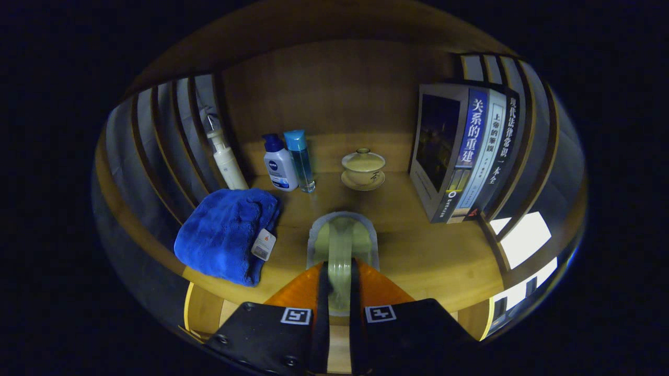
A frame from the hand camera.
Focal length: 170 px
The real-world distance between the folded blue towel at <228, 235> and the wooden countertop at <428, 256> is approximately 28.1 centimeters.
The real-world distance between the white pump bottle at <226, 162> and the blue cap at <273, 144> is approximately 11.9 centimeters.
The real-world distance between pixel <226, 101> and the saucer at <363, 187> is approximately 39.8 centimeters.
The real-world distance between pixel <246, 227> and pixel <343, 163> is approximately 21.9 centimeters.
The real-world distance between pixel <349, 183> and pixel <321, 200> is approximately 6.9 centimeters.
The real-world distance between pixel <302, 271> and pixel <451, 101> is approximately 33.1 centimeters.
